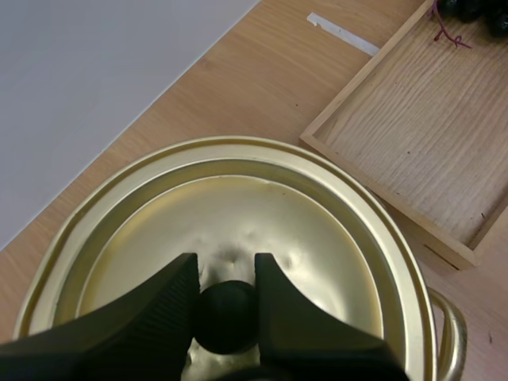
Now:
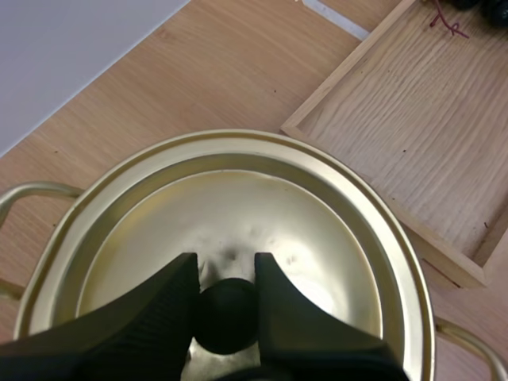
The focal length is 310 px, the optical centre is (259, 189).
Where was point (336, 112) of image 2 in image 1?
[349, 121]
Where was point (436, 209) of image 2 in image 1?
[436, 202]
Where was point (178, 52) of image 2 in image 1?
[217, 77]
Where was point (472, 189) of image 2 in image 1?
[471, 184]
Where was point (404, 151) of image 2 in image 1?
[408, 152]
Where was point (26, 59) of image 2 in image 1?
[102, 90]
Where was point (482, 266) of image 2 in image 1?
[473, 250]
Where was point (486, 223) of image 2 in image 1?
[483, 213]
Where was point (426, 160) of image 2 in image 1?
[429, 160]
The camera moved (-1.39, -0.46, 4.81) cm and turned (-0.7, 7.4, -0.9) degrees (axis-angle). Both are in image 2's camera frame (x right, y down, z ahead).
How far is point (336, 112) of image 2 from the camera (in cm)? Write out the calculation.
In image 1: (349, 121)
Lens distortion: small
Corrected for the turn = (349, 121) rotated by (0.7, -7.4, 0.9) degrees = (308, 120)
Shift in x = 308 − 336 = -28 px
Pixels from centre = 308 − 259 = 49 px
Depth = (focal length × move right − pixels from centre × move ahead) / shift = (310 × (-1.39) − 49 × 4.81) / (-28) = (-430.9 − 235.69) / (-28) = -666.59 / (-28) = 23.8 cm
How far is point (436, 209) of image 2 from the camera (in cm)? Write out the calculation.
In image 1: (436, 202)
Lens distortion: small
Corrected for the turn = (436, 202) rotated by (0.7, -7.4, 0.9) degrees = (386, 200)
Shift in x = 386 − 436 = -50 px
Pixels from centre = 386 − 259 = 127 px
Depth = (focal length × move right − pixels from centre × move ahead) / shift = (310 × (-1.39) − 127 × 4.81) / (-50) = (-430.9 − 610.87) / (-50) = -1041.77 / (-50) = 20.8 cm
